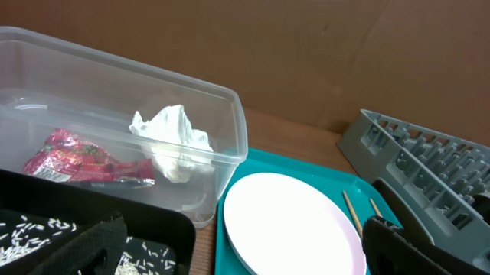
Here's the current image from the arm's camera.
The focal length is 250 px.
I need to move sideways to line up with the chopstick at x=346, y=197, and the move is 6.9in right.
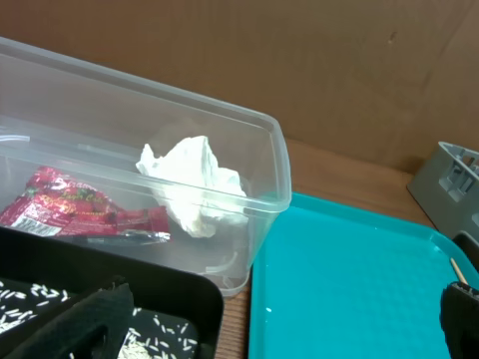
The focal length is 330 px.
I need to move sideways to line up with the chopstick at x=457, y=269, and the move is 9.0in right.
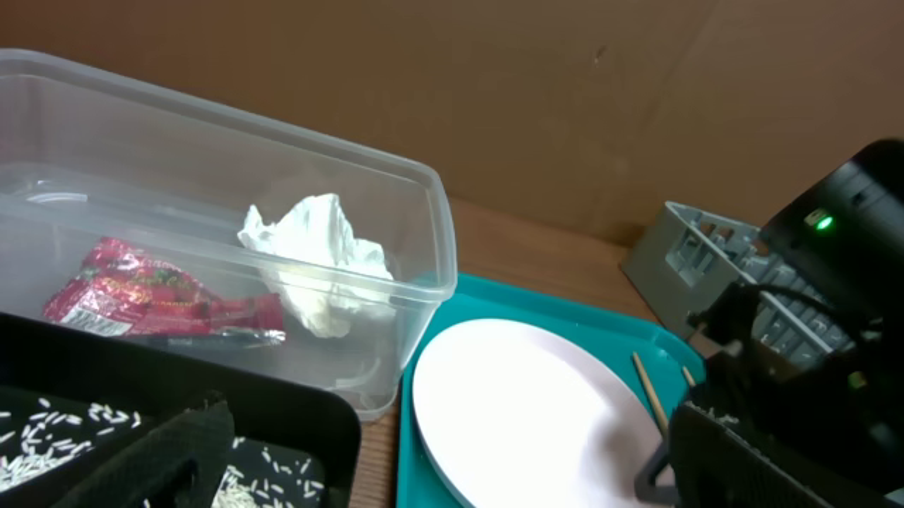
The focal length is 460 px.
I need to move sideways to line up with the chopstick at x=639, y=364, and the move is 6.9in right.
